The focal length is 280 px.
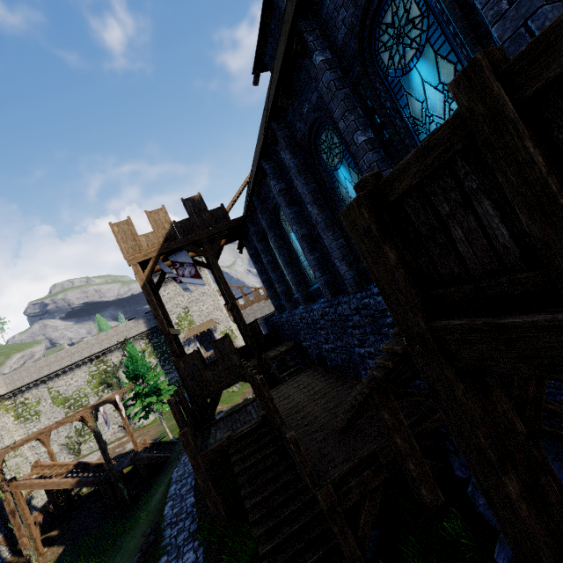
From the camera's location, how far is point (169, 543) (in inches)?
436

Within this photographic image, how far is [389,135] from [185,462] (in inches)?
734

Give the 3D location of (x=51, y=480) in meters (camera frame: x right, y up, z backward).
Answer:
(-16.94, -14.68, -20.73)

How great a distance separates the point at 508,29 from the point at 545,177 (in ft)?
11.3

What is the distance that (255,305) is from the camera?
51125mm

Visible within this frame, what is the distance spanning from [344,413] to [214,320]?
145ft

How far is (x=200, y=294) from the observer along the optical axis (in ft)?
159

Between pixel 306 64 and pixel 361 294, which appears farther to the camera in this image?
pixel 361 294

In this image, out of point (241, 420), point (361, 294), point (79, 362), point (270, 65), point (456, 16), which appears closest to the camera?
point (456, 16)

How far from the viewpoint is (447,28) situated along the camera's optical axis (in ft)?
13.1

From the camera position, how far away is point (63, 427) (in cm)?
4325

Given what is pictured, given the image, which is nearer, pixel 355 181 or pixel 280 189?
pixel 355 181

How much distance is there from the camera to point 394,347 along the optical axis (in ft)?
9.74

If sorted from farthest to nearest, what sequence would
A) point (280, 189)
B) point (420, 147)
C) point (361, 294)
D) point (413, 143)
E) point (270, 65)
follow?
point (270, 65) > point (280, 189) > point (361, 294) > point (413, 143) > point (420, 147)

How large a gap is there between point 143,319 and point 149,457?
29774 millimetres

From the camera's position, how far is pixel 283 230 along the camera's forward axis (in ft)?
42.7

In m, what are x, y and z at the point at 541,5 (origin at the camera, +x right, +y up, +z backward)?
(2.63, 2.79, -2.85)

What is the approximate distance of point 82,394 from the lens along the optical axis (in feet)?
146

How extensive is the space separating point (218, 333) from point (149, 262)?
33.2 meters

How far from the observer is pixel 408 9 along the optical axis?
442 centimetres

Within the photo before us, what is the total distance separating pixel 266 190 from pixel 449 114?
354 inches

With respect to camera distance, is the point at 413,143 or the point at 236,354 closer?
the point at 413,143

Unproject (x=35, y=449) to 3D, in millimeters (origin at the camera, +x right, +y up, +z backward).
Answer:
(-36684, -25134, -42000)
